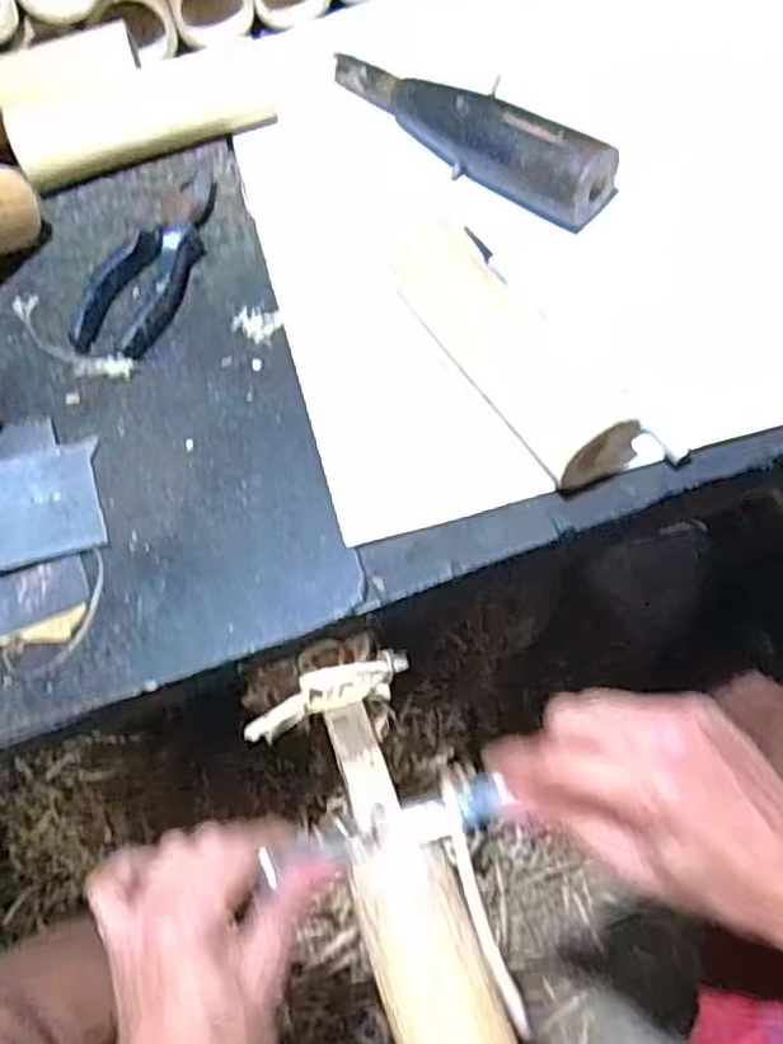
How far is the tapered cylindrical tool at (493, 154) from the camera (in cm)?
51.4
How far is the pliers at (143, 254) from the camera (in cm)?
50.4
